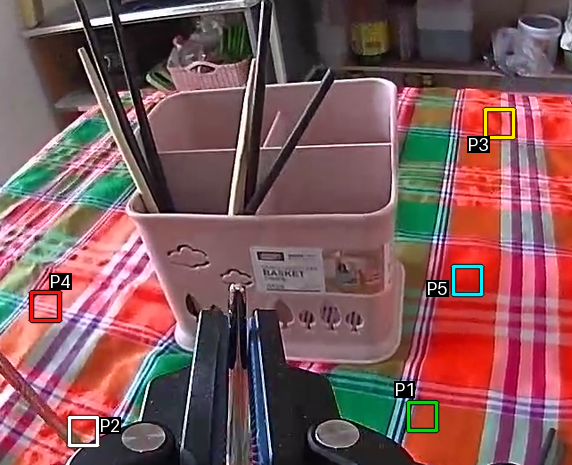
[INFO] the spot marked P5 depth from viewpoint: 36.3 cm.
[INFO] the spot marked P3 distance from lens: 52.1 cm.
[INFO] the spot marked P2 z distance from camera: 30.6 cm.
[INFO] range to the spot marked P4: 39.6 cm.
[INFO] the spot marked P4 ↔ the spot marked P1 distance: 28.7 cm.
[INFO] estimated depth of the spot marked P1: 28.8 cm.
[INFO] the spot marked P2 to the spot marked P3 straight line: 46.5 cm.
